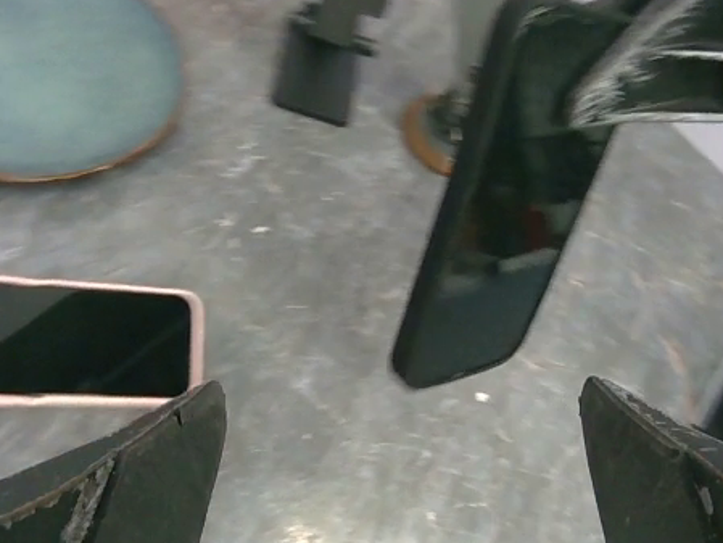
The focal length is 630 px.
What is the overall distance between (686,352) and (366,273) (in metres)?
0.309

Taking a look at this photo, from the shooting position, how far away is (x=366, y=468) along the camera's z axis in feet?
1.327

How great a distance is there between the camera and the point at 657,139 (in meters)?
0.695

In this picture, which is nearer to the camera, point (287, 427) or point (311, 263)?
point (287, 427)

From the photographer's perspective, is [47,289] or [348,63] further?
[348,63]

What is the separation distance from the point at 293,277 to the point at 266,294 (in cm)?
2.5

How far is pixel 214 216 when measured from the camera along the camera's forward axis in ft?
1.518

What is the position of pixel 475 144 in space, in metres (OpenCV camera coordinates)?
(0.036, -0.040, 0.200)

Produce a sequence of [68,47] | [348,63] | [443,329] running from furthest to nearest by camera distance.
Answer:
[348,63], [68,47], [443,329]

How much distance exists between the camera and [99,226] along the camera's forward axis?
431 millimetres

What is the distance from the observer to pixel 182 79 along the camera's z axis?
48.1cm

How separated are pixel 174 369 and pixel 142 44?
25.8 cm

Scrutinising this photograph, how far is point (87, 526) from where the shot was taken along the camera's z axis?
0.285ft

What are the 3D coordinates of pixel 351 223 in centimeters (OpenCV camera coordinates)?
(-0.7, -3.7, 50.0)

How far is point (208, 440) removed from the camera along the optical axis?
137 mm

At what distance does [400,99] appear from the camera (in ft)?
1.923

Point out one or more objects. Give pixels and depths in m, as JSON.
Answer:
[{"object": "empty black phone stand", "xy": [340, 10], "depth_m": 0.491}, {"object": "pink case", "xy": [45, 340], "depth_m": 0.372}]

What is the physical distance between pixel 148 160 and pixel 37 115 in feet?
0.244
